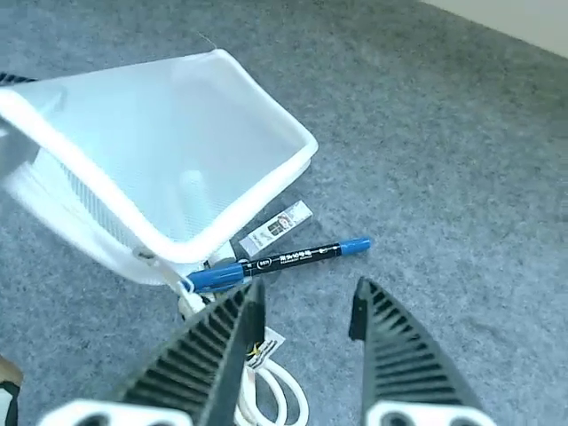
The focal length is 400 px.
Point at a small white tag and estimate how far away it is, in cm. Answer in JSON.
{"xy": [276, 226], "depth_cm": 30.3}
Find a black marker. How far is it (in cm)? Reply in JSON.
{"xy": [306, 256], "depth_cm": 29.5}
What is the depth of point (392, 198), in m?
0.337
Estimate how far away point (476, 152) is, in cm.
36.6
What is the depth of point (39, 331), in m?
0.273
